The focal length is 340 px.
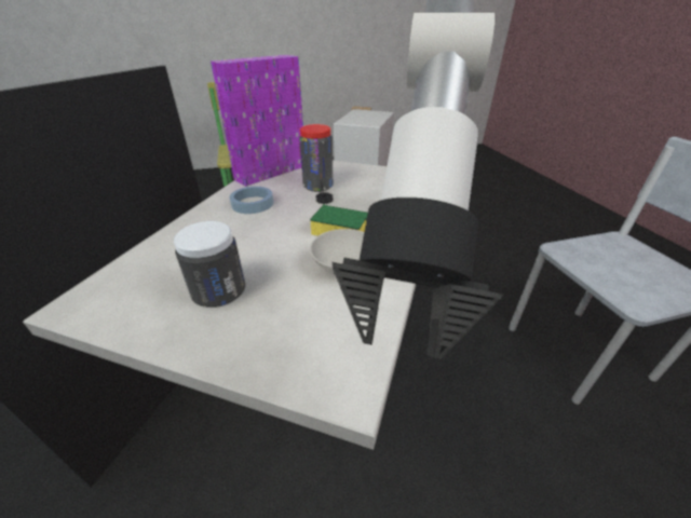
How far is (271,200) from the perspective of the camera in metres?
0.77

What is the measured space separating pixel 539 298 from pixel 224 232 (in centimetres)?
176.6

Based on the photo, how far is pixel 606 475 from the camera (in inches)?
42.87

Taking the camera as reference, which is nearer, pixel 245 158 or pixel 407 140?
pixel 407 140

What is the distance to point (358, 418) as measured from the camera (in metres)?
0.37

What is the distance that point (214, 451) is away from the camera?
45.21 inches

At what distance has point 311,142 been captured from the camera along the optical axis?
0.76 metres

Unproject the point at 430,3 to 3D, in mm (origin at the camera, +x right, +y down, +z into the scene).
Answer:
(74, -224, 298)

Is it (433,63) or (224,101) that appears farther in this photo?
(224,101)

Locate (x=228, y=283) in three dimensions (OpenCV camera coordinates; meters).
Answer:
(-0.169, 0.035, 0.490)

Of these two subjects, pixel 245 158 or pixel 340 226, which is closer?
pixel 340 226

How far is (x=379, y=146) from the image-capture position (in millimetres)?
1781

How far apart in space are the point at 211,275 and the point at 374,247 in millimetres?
321

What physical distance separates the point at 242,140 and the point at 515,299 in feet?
5.11

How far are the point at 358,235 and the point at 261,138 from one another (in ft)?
1.35

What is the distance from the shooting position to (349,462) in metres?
1.12

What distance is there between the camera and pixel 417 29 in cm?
25.4
